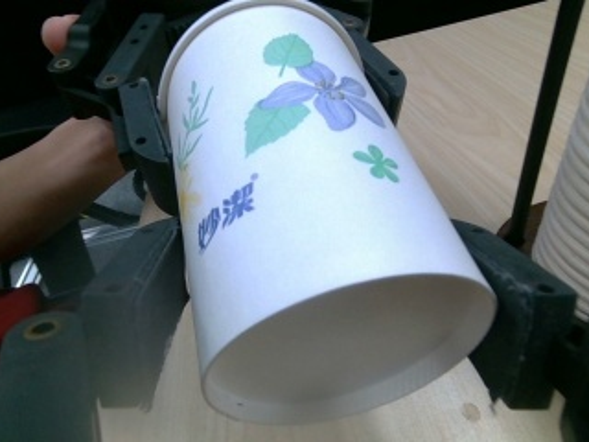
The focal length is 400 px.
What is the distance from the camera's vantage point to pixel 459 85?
13.47 inches

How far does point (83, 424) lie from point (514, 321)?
0.216ft

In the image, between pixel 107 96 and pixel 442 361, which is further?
pixel 107 96

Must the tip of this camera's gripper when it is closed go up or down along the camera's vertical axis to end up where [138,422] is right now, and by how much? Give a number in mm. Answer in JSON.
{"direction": "down", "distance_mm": 79}

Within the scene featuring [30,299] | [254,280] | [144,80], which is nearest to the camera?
[254,280]

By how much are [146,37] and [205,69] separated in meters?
0.059

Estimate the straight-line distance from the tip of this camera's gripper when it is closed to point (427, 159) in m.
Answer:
0.187

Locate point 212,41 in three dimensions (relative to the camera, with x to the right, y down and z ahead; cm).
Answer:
(-1.9, -4.2, 9.2)

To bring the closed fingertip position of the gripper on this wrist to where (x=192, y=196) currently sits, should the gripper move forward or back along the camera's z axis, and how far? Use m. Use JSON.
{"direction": "back", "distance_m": 0.034}

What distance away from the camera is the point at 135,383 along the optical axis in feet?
0.211

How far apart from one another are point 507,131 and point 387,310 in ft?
0.867

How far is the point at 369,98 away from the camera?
0.085 metres

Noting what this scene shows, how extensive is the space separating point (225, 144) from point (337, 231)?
29 mm

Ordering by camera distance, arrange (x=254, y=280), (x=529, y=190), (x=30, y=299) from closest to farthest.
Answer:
1. (x=254, y=280)
2. (x=529, y=190)
3. (x=30, y=299)

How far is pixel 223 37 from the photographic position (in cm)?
9.1

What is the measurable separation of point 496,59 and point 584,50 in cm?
6.5

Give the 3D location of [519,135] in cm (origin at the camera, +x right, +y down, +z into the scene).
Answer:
(14.9, -5.7, 27.3)

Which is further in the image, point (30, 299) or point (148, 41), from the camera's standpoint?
point (30, 299)

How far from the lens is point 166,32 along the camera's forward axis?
0.142m

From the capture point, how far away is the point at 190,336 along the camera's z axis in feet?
0.640

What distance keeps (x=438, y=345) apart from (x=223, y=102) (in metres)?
0.063

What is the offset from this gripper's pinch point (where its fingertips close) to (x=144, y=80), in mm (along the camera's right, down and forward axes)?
(-47, -48, 4)

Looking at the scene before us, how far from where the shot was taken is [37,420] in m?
0.044

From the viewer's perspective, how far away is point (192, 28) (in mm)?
95

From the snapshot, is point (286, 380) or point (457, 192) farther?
point (457, 192)

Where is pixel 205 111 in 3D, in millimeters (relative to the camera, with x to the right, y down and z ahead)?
(-19, -23, 84)

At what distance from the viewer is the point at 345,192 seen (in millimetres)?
68
